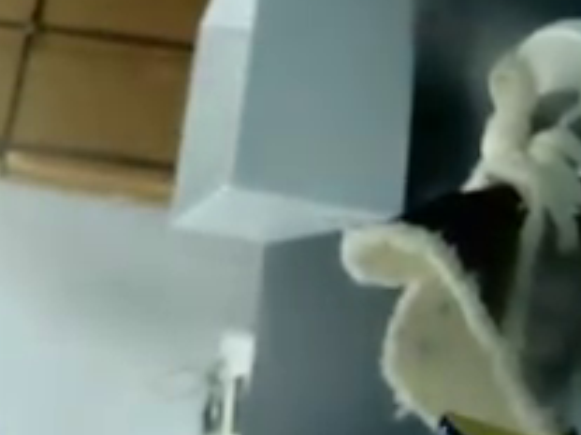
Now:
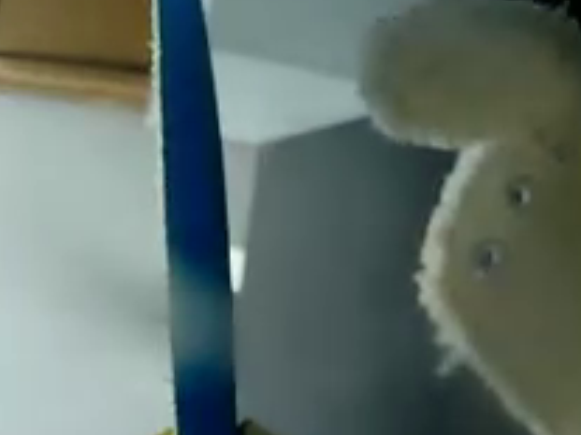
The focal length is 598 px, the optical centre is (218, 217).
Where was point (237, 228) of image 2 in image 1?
[245, 314]
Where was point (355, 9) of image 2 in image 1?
[347, 147]
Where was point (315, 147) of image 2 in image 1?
[310, 250]
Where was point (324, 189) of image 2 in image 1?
[323, 287]
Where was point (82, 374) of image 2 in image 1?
out of view
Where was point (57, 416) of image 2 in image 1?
out of view
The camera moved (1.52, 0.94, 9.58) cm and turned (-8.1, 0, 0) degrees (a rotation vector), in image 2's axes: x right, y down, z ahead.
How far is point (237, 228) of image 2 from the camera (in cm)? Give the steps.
Match in image 1: (245, 314)
Lens distortion: small
Without the rotation = (245, 314) rotated by (8.1, 0, 0) degrees = (245, 229)
Disparity in x = 245 - 237 = 8 px, too small to triangulate
Depth by eye ≈ 155.7 cm
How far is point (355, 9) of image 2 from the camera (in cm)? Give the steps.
Match in image 1: (347, 147)
Lens distortion: too large to triangulate
Depth by eye ≈ 33.8 cm
